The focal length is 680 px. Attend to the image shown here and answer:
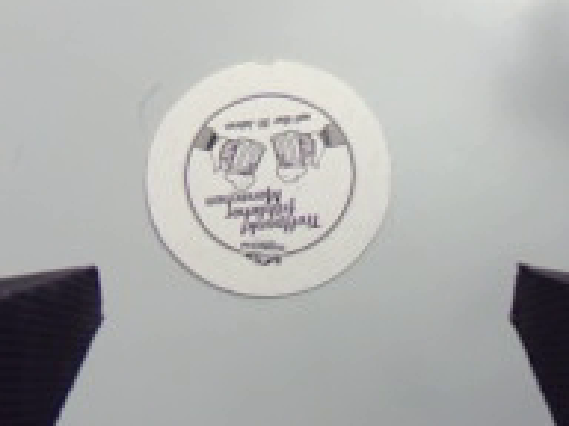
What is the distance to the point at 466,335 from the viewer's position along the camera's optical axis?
261 mm

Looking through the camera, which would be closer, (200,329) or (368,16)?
(200,329)

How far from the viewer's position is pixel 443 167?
27.7 cm

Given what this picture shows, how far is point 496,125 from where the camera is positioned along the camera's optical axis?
0.28m

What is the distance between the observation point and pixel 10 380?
86 mm

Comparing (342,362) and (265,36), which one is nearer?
(342,362)

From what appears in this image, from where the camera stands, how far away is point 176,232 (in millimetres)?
277

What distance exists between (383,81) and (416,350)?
11.6 centimetres

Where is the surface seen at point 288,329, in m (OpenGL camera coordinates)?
(0.002, -0.047, -0.266)

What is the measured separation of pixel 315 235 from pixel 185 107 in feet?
0.26

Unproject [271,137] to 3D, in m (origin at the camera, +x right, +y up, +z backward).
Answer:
(-0.006, 0.032, -0.284)

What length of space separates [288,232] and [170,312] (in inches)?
2.30

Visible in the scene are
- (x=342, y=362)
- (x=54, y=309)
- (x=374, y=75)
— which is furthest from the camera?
(x=374, y=75)

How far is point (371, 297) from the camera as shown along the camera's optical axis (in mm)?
267

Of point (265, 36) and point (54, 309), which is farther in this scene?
point (265, 36)

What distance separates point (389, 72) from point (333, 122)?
0.03 m

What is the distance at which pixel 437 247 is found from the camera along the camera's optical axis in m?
0.27

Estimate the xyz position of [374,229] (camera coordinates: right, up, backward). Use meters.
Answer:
(0.037, -0.007, -0.273)

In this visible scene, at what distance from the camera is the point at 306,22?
11.64 inches

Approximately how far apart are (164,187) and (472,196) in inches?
5.08

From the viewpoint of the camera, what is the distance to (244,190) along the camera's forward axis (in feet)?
0.92

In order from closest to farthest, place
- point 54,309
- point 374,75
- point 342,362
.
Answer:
point 54,309 → point 342,362 → point 374,75

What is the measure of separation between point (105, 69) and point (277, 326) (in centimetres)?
13.9
